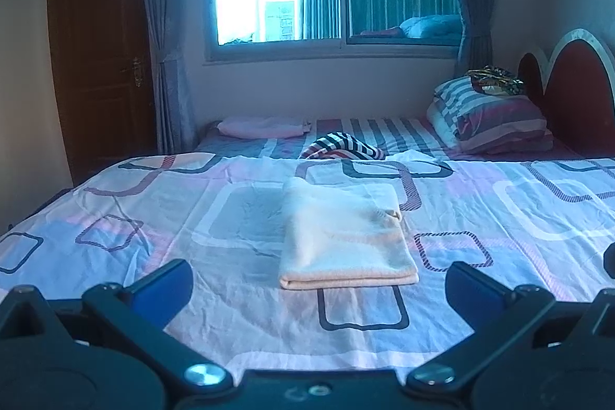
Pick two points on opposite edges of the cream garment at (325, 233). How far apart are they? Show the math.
Real size ≈ 17.4 cm
Edges: (283, 233), (403, 233)
Apparent size = 403 - 283 = 120 px
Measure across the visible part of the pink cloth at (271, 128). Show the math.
Real size ≈ 51.7 cm
Edges: (216, 128), (309, 128)
Apparent size = 309 - 216 = 93 px
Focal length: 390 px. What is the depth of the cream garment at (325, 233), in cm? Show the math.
Depth = focal length × real size / apparent size = 390 × 17.4 / 120 = 56.5 cm
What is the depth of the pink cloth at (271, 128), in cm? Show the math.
Depth = focal length × real size / apparent size = 390 × 51.7 / 93 = 216.8 cm
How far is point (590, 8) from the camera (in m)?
1.455
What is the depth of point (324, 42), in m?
2.258
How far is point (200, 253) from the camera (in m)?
0.540
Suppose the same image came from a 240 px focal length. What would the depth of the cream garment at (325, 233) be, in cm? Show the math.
Depth = focal length × real size / apparent size = 240 × 17.4 / 120 = 34.8 cm
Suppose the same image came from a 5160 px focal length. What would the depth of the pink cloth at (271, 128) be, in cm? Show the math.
Depth = focal length × real size / apparent size = 5160 × 51.7 / 93 = 2868.5 cm
